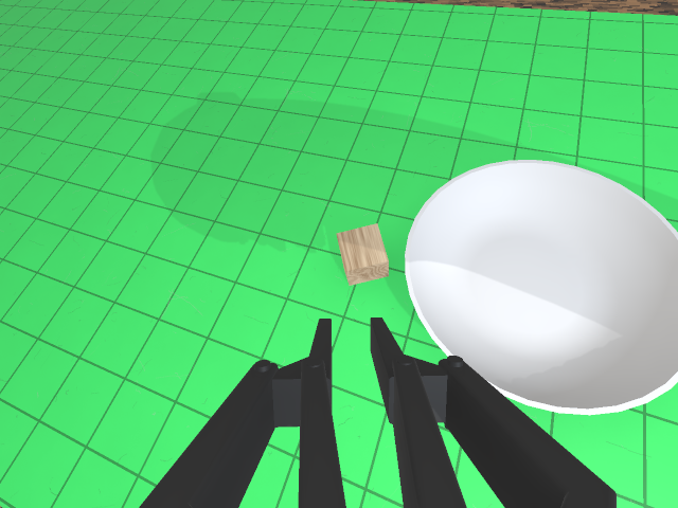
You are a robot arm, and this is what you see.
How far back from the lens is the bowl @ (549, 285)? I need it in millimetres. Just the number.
235
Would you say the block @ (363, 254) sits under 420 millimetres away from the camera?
yes
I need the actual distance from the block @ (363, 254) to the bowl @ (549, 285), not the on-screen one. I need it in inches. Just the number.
5.3
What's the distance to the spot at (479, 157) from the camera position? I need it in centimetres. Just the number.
29.6
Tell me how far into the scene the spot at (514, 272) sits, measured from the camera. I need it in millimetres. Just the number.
243
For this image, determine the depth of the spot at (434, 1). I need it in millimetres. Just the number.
1730
